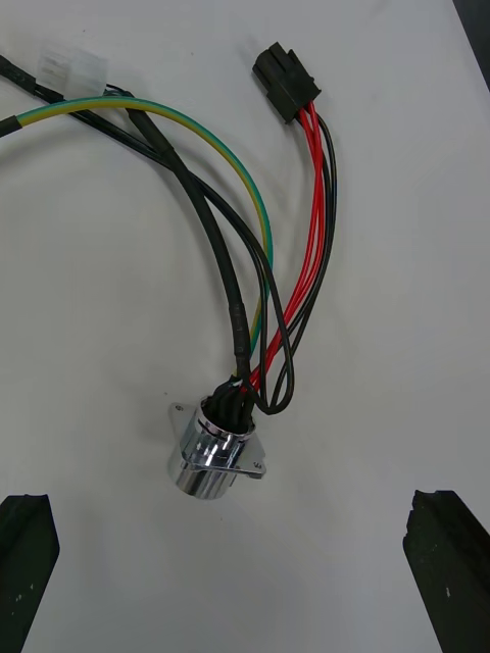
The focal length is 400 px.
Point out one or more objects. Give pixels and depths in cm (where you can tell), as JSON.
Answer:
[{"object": "round metal socket", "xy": [215, 455]}, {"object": "small black plug", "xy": [283, 84], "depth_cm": 15.2}]

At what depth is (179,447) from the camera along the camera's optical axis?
0.496ft

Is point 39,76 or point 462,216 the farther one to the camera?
point 462,216

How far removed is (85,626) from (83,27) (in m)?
0.219

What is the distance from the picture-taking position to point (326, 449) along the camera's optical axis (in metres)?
0.172

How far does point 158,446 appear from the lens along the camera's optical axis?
0.154 metres

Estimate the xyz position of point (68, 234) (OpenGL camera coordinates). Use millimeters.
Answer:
(-61, 32, -141)

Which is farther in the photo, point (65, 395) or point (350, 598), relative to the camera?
point (350, 598)

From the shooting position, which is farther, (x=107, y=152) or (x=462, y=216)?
(x=462, y=216)

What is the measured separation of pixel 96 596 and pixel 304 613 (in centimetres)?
8.9

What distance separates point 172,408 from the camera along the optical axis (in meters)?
0.154

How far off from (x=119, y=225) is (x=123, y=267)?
1.5cm

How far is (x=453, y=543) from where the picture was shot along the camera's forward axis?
0.273 feet

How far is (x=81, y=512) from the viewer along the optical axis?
0.485 ft

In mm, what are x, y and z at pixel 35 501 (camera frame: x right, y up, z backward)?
(-49, -42, -94)

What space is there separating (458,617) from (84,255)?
0.145 meters

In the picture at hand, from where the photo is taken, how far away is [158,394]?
152mm

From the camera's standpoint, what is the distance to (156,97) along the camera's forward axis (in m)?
0.145
